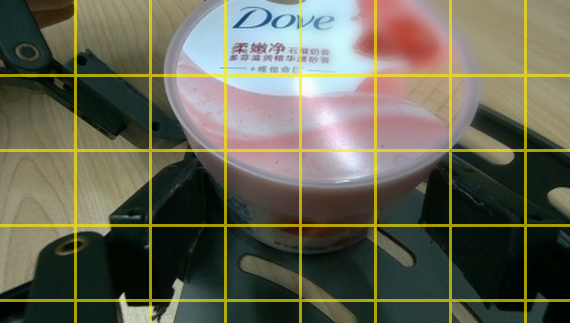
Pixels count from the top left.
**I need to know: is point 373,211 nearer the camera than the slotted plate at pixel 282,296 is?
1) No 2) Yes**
2

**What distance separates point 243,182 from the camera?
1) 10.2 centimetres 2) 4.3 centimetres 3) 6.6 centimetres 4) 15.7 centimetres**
3

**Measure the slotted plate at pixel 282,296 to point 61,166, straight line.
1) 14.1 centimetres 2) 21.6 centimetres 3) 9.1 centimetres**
1

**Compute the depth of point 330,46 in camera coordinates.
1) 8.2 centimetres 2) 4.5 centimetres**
1

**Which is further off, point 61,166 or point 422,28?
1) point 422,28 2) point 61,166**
2

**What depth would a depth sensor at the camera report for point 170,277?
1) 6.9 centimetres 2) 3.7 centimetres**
1

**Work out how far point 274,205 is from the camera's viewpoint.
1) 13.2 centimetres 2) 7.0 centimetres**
2

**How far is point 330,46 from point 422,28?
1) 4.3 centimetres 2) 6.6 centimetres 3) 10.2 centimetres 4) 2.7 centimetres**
4

